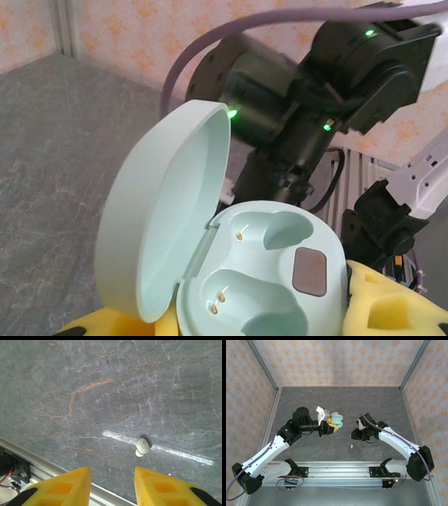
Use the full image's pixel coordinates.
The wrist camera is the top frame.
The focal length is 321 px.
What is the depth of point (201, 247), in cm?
8.6
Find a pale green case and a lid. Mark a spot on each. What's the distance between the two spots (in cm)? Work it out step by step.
Pale green case: at (268, 299), depth: about 7.6 cm
Lid: at (162, 217), depth: about 7.8 cm
Offset in the image plane: about 3.2 cm
Depth offset = 7.8 - 7.6 = 0.2 cm
Straight-line distance = sqrt(offset in the image plane^2 + depth offset^2) = sqrt(3.2^2 + 0.2^2) = 3.2 cm
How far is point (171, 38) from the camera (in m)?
0.725
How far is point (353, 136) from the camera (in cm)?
75.0
